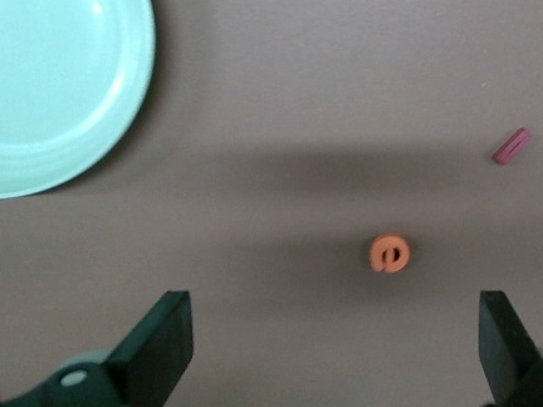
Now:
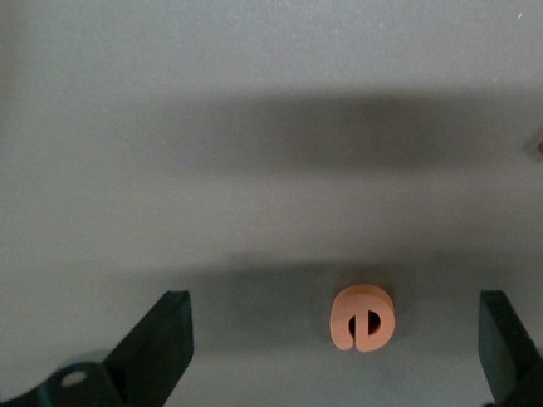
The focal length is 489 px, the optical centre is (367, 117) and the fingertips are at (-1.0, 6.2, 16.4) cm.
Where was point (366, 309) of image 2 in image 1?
[392, 246]
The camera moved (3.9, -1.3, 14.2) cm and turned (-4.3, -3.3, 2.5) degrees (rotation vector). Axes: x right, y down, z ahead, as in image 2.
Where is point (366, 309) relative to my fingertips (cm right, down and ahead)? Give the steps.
In image 1: (392, 246)
Lens distortion: small
Corrected for the turn = (392, 246) rotated by (4.3, 3.3, -2.5) degrees = (424, 206)
Shift in y = 206 − 309 = -103 px
Pixels from centre = 206 − 117 = 89 px
Depth = (focal length × move down − pixels from centre × move ahead) / shift = (489 × (-1.3) − 89 × 14.2) / (-103) = (-635.7 − 1263.8) / (-103) = -1899.5 / (-103) = 18.4 cm
Right of the camera = (x − centre x) × depth / focal length = (366 − 367) × 18.4 / 489 = 0.0 cm
Down from the camera = (y − centre y) × depth / focal length = (309 − 117) × 18.4 / 489 = 7.2 cm
Offset = (right, down, depth) − fingertips = (0.0, 7.2, 18.4) − (-1.0, 6.2, 16.4) = (1.0, 1.0, 2.0) cm
Would closing now pinch that exact spot? no
